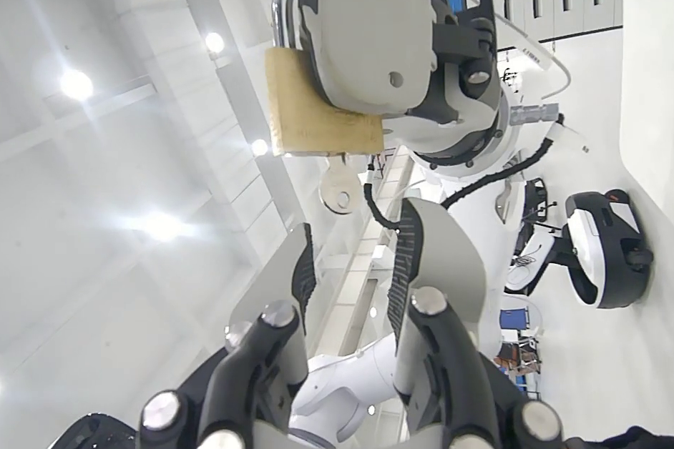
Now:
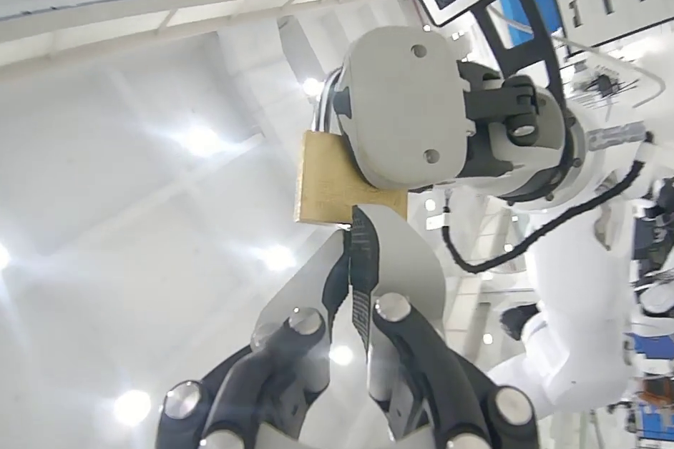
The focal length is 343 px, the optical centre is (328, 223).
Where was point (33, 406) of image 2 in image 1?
out of view
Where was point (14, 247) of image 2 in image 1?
out of view
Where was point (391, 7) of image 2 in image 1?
out of view
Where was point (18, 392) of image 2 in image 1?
out of view
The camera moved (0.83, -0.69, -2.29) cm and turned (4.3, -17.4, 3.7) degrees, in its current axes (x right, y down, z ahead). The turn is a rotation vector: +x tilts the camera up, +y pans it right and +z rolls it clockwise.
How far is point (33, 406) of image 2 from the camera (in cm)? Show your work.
Match in image 1: out of view, so can't triangulate
Depth ≈ 206.3 cm
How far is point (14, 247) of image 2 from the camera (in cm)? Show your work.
Match in image 1: out of view, so can't triangulate
Depth ≈ 213.6 cm
